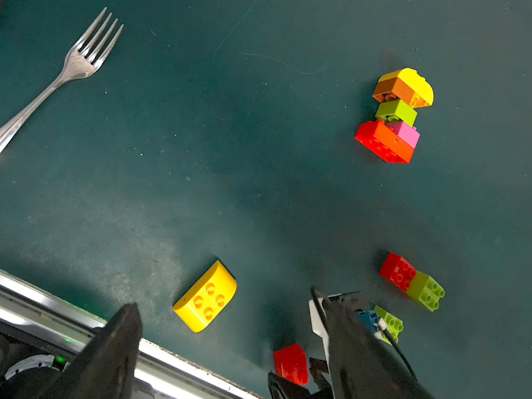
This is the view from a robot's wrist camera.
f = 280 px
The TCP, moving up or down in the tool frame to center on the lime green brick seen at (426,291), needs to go 19 cm down.
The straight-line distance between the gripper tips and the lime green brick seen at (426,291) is 35 cm.
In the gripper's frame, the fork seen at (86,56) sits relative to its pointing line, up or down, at 5 cm up.
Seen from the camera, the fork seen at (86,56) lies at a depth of 26 cm.
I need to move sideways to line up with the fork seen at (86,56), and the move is 14 cm left.
